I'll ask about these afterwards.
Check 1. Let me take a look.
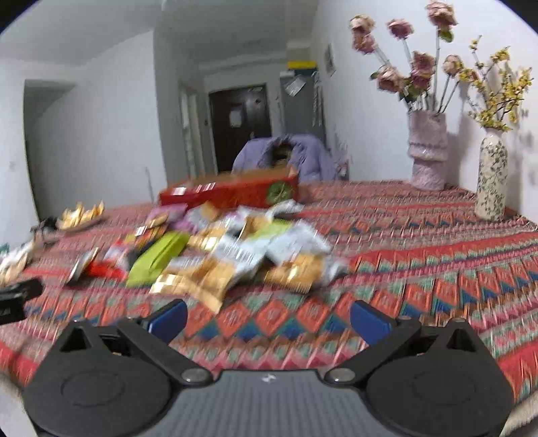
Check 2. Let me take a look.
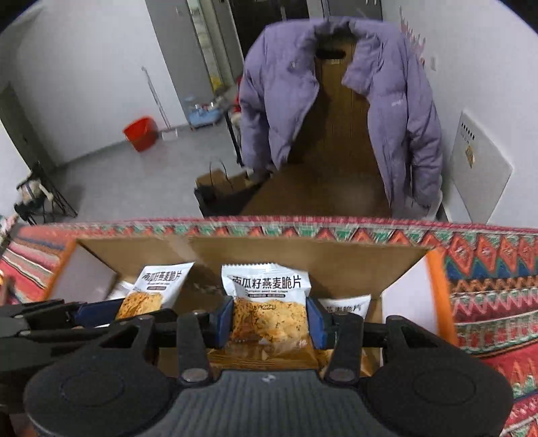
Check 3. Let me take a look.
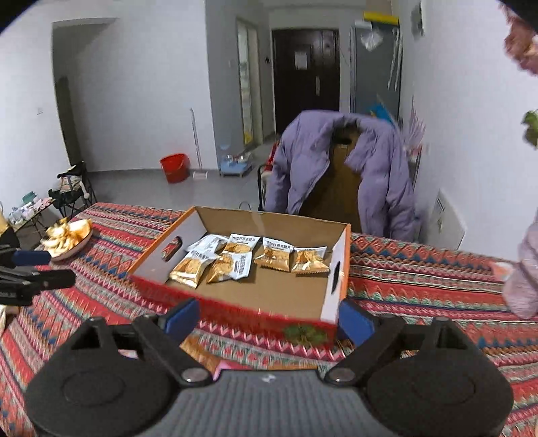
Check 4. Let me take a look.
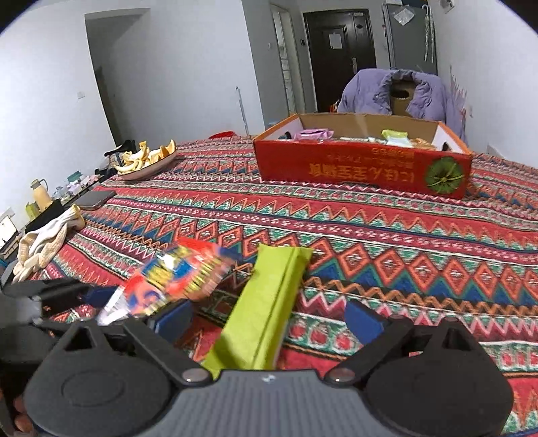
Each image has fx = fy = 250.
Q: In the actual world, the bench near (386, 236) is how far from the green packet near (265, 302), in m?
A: 0.155 m
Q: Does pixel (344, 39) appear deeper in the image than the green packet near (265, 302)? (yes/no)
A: Yes
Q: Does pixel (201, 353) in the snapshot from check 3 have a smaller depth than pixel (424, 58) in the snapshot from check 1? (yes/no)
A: Yes
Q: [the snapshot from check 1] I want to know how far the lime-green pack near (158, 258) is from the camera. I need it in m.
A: 0.313 m
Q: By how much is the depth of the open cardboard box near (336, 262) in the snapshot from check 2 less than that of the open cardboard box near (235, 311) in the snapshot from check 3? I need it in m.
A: 0.142 m
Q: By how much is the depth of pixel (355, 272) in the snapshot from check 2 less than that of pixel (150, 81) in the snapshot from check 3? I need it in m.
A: 2.105 m
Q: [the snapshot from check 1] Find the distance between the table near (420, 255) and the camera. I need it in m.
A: 0.281 m
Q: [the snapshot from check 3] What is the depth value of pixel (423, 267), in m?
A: 0.434 m
